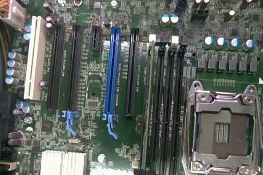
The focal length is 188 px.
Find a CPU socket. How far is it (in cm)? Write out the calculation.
Pixel: (222, 132)
Edge pixels: (184, 130), (262, 136)
Span in pixels = √((262 - 184)² + (136 - 130)²) = 78 px
Real span ≈ 7.7 cm
Distance from the camera = focal length × real span / span in pixels = 188 × 7.7 / 78 = 18.6 cm
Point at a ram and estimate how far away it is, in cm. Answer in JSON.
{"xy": [149, 109], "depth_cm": 19.2}
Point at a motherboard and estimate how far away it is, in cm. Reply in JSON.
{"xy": [94, 90], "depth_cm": 19.8}
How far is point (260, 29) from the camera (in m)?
0.194
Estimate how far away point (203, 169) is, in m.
0.186
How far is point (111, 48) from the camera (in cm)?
19.2
